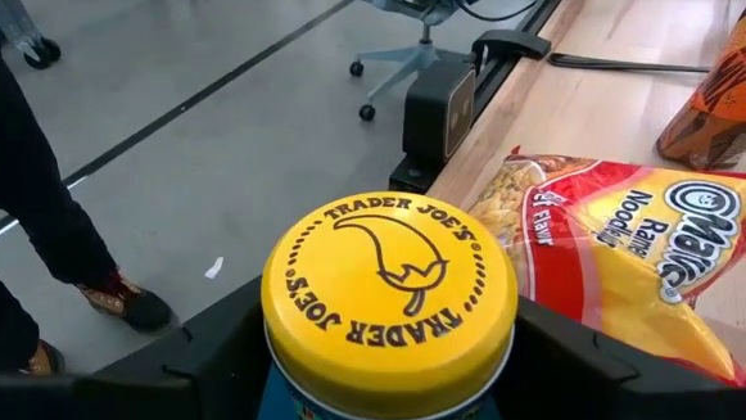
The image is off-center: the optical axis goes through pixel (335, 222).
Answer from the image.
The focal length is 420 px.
Find x, y, z, in cm, such that the yellow lid is at the fingertip point plus (x, y, z) along the camera axes x right, y down, z forward.
Answer: [-0.1, -0.7, -3.6]
If the camera's axes are x right, y down, z forward, what are the coordinates of the ramen packet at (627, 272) relative to the camera, in cm?
Answer: [9.2, 1.6, 13.1]
